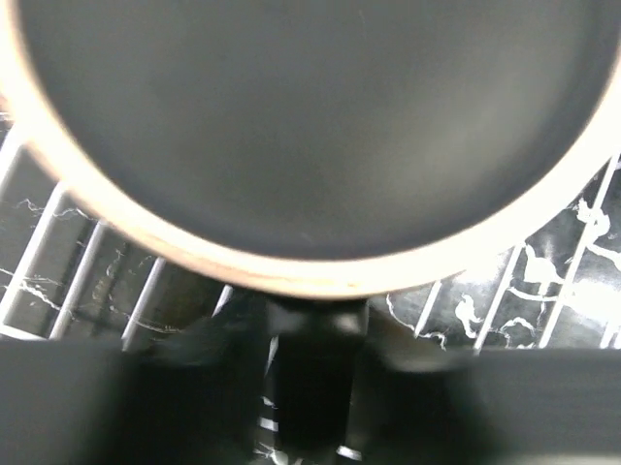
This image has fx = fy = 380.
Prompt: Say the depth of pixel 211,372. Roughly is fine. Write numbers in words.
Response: sixty-three millimetres

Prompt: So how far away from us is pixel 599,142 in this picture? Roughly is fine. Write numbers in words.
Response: sixty-two millimetres

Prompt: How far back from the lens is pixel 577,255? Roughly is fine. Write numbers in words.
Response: two hundred ten millimetres

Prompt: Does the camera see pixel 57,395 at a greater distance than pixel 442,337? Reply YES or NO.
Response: NO

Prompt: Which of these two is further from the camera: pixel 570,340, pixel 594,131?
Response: pixel 570,340

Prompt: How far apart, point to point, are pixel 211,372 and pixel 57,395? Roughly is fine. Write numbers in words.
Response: thirty-three millimetres

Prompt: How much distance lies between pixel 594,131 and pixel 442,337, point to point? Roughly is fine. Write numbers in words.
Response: one hundred sixty-one millimetres

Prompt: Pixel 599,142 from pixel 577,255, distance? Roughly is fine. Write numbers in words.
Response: one hundred eighty-three millimetres

